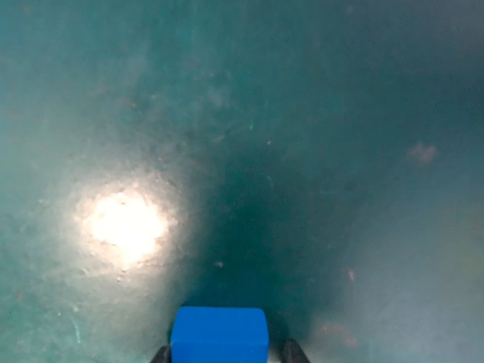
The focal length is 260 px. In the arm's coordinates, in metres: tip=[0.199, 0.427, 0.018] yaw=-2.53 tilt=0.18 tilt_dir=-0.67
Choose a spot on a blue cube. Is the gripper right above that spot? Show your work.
Blue cube: at (220, 337)
Where the gripper would land: (218, 358)
Gap right in the image ≈ 0.001 m
Gap up in the image ≈ 0.017 m
Image right, in the arm's axes = (cos(yaw), sin(yaw)) = (cos(-2.53), sin(-2.53)) = (-0.819, -0.574)
Image up, in the arm's axes = (-sin(yaw), cos(yaw)) = (0.574, -0.819)
Move = gap right × image right + gap up × image up = 0.001 × (-0.819, -0.574) + 0.017 × (0.574, -0.819) = (0.009, -0.014) m
Target = tip + move = (0.199, 0.427) + (0.009, -0.014) = (0.208, 0.413) m
Distance to move = √(0.009² + (-0.014)²) = 0.017 m
Lined up (within 0.02 m)? 0.017 < 0.02, so yes
